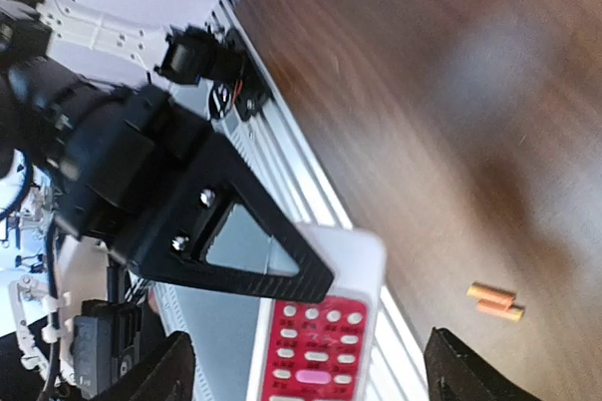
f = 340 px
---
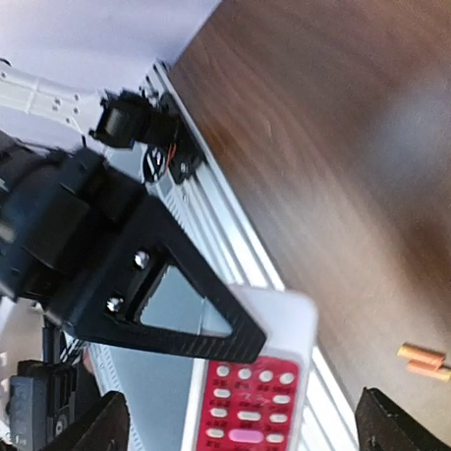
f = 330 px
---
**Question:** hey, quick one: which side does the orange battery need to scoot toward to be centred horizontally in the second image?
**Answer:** left

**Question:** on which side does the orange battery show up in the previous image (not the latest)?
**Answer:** right

